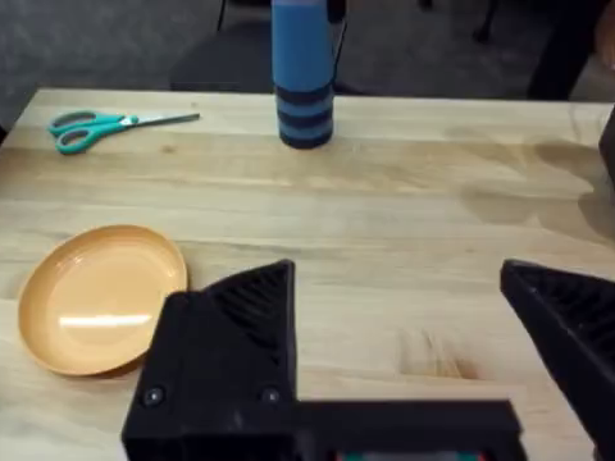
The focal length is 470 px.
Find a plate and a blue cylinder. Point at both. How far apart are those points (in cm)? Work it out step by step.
Plate: pixel (101, 301), depth ≈ 51.8 cm
Blue cylinder: pixel (301, 77), depth ≈ 55.1 cm
Difference across the image ≈ 34.2 cm
Depth difference = 55.1 − 51.8 = 3.3 cm
Distance = √(difference across the image² + depth difference²) = √(34.2² + 3.3²) = 34.4 cm
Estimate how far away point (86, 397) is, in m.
0.46
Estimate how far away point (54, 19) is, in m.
2.54
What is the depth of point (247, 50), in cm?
147.8
